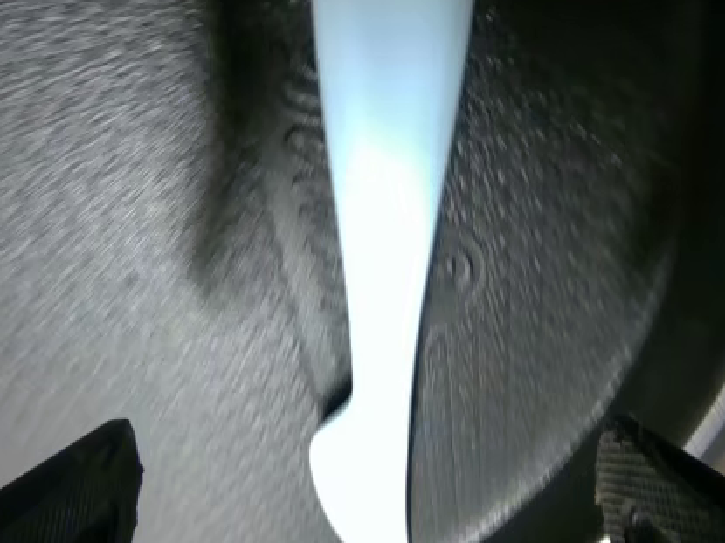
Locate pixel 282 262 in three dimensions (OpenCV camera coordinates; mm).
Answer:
(-15, -2, 108)

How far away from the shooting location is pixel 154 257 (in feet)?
0.353

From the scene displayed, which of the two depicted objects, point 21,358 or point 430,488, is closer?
point 21,358

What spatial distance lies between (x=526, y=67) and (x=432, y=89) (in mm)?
17

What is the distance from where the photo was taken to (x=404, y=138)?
3.32 inches

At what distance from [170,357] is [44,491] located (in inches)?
1.97

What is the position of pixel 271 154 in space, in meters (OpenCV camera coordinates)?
(-0.015, -0.020, 0.095)

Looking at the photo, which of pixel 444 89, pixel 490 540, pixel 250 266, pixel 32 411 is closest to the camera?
pixel 444 89

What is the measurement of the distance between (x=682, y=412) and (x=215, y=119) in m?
0.117

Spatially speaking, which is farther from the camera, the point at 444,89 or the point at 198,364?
the point at 198,364

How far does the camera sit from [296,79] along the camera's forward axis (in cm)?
8.8

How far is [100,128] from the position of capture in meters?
0.093

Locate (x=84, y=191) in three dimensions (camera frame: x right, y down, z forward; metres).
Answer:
(-0.049, -0.014, 0.100)

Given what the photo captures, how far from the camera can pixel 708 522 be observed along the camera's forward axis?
71 mm

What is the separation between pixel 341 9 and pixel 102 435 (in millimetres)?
73

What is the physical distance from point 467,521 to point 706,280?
0.287 ft

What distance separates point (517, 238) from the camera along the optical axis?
0.104m

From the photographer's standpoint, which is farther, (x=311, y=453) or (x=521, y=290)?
(x=311, y=453)

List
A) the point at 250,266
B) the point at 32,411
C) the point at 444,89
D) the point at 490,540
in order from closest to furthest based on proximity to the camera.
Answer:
the point at 444,89, the point at 250,266, the point at 32,411, the point at 490,540

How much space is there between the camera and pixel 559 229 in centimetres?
10.3

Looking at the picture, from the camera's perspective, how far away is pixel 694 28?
8.4cm

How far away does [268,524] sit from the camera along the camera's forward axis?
0.158 meters
